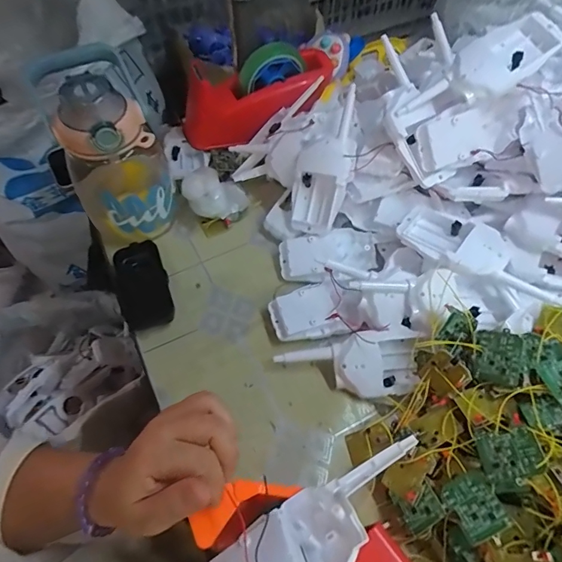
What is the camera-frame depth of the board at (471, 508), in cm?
29.8
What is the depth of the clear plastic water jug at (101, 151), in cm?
45.5
